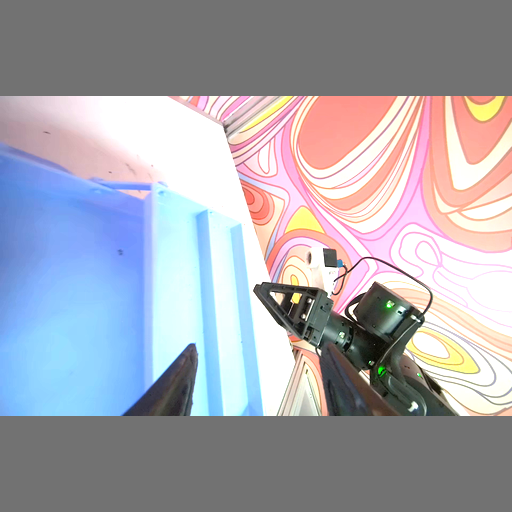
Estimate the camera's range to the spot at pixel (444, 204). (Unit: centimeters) The camera is 39 cm from the spot at pixel (444, 204).
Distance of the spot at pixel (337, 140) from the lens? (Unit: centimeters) 45 cm, roughly.
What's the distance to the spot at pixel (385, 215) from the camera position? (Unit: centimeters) 44 cm from the camera.
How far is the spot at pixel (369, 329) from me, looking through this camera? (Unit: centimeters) Depth: 25 cm.
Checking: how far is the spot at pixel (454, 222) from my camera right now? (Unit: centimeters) It's roughly 38 cm from the lens.
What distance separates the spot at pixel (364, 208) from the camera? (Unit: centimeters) 46 cm from the camera.
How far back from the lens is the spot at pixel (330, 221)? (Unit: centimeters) Depth: 50 cm.
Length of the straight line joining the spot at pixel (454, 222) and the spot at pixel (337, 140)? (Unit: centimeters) roughly 31 cm
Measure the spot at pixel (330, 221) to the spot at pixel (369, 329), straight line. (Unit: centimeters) Looks like 31 cm.
